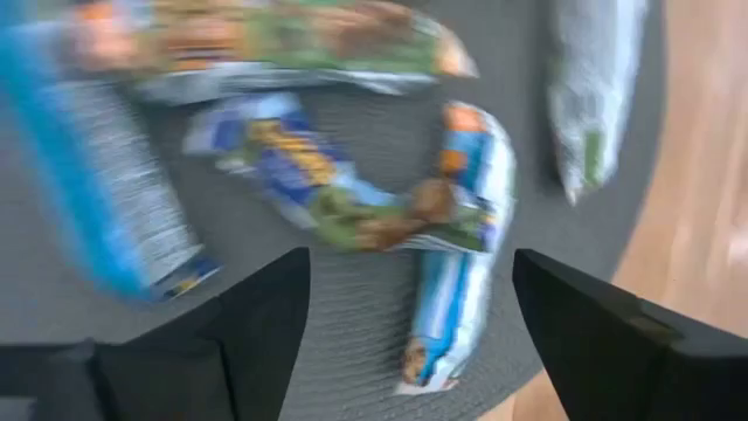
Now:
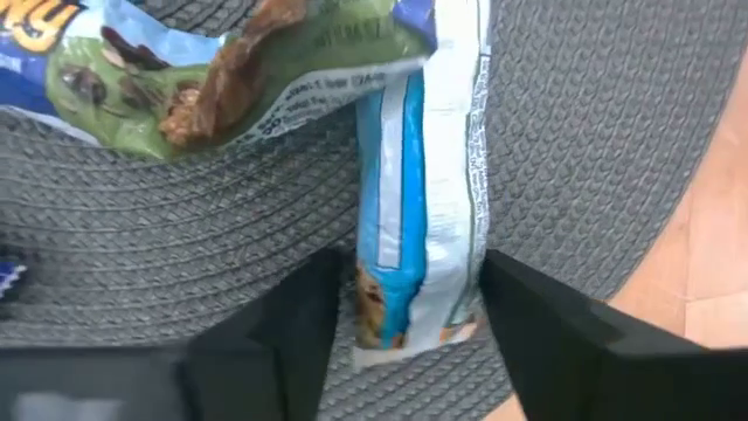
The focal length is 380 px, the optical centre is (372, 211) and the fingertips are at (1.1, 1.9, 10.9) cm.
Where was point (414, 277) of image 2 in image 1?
[443, 346]
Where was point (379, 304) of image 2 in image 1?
[423, 358]
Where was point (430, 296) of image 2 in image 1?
[449, 358]
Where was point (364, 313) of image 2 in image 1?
[411, 362]
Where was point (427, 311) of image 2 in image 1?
[444, 367]
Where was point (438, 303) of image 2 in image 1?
[450, 363]
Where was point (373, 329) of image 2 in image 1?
[416, 372]
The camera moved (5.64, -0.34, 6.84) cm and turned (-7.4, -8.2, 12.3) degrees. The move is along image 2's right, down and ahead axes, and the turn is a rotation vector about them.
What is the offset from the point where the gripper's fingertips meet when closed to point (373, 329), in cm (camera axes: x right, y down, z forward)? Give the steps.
In image 1: (416, 372)
Lens distortion: small
Corrected for the turn = (416, 372) rotated by (7.4, 8.2, -12.3) degrees = (497, 303)
Shift in x = 497 - 373 = 124 px
Pixels from centre = 497 - 372 = 125 px
Depth = (focal length × move right - pixels from centre × move ahead) / shift = (380 × 5.64 - 125 × 6.84) / 124 = (2143.2 - 855) / 124 = 1288.2 / 124 = 10.4 cm
Right of the camera = (x - centre x) × depth / focal length = (373 - 372) × 10.4 / 380 = 0.0 cm
Down from the camera = (y - centre y) × depth / focal length = (329 - 211) × 10.4 / 380 = 3.2 cm
From the fingertips = (right, down, depth) - fingertips = (0.0, 3.2, 10.4) - (1.1, 1.9, 10.9) = (-1.1, 1.3, -0.5) cm
Would the fingertips close on that exact spot? maybe
